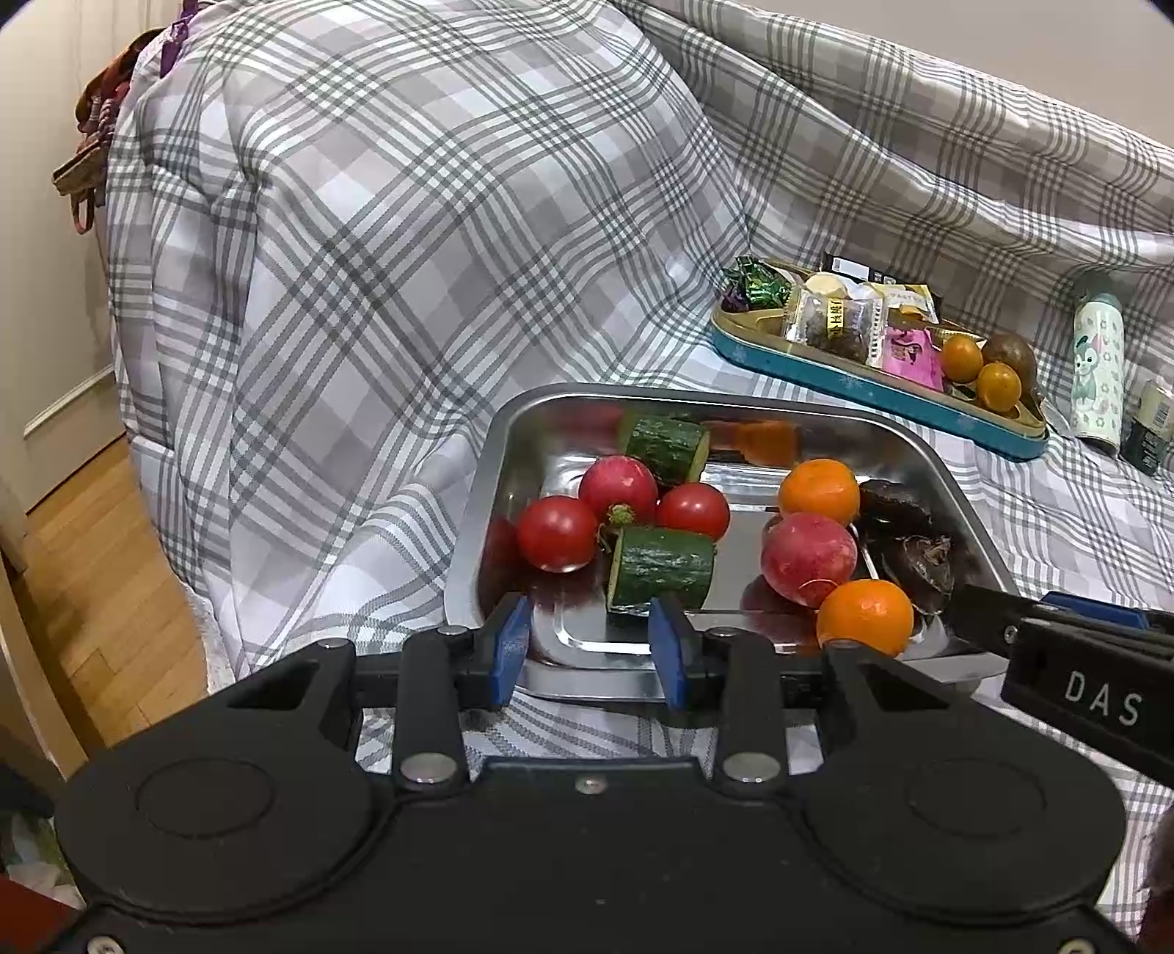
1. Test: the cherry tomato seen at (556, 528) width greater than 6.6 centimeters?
no
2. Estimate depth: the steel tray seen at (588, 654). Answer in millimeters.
211 millimeters
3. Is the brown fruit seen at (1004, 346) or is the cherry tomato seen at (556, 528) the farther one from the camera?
the brown fruit
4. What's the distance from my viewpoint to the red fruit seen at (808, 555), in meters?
0.212 meters
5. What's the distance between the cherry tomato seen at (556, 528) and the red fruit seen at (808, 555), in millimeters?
105 millimeters
